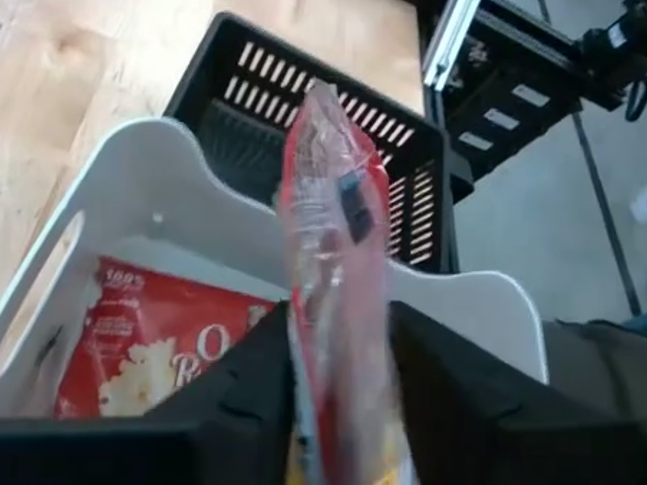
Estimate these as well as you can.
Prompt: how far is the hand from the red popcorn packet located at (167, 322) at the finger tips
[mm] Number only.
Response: 113

